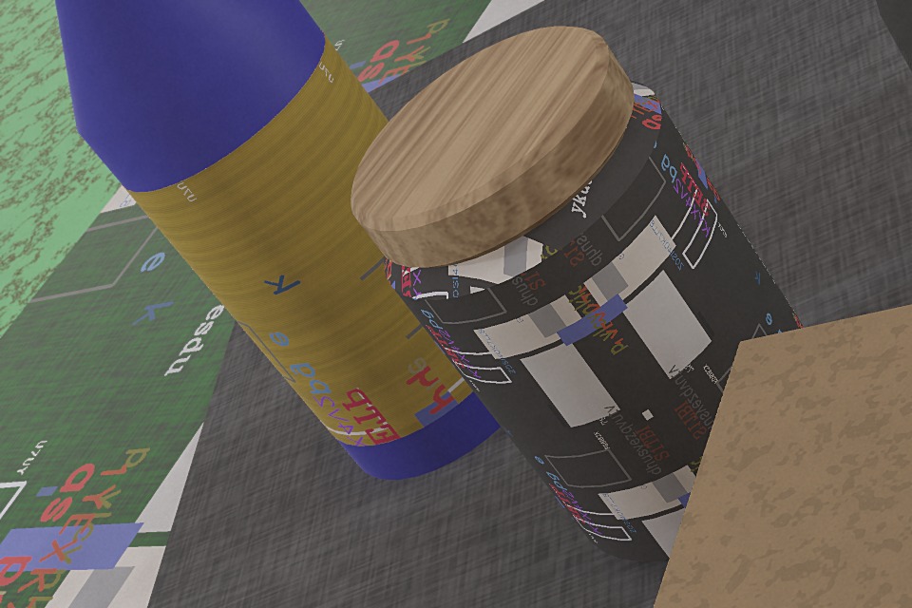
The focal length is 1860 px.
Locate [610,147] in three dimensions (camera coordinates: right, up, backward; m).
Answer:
(0.033, 0.033, -0.394)

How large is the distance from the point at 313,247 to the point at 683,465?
128 mm

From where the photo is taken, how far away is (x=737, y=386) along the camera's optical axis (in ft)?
1.243

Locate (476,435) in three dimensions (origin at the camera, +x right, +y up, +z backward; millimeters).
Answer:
(6, -38, -531)

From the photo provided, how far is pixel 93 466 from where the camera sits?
66.8 centimetres

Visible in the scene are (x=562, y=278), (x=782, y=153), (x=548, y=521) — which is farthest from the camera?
(x=782, y=153)

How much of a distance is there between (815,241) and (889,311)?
14.6 centimetres

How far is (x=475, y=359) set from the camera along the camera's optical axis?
41.5 cm

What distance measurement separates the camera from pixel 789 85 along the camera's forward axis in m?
0.585

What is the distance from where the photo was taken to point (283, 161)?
48.4 cm

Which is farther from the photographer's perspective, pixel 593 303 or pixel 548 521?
pixel 548 521

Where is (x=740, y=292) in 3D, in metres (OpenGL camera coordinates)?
(0.064, 0.003, -0.418)

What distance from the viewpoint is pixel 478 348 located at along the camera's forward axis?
1.345 ft

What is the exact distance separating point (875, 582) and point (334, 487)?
0.876 ft

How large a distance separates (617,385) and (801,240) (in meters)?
0.130

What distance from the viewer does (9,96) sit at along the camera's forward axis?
147.79 inches

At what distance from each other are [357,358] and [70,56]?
112 millimetres

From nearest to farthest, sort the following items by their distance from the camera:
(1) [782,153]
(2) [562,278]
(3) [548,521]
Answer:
1. (2) [562,278]
2. (3) [548,521]
3. (1) [782,153]

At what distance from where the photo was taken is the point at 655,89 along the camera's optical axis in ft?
2.082

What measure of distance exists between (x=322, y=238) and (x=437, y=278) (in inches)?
3.84

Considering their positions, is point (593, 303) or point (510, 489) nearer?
point (593, 303)

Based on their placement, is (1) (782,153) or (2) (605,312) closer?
(2) (605,312)

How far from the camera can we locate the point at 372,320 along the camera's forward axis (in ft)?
1.668
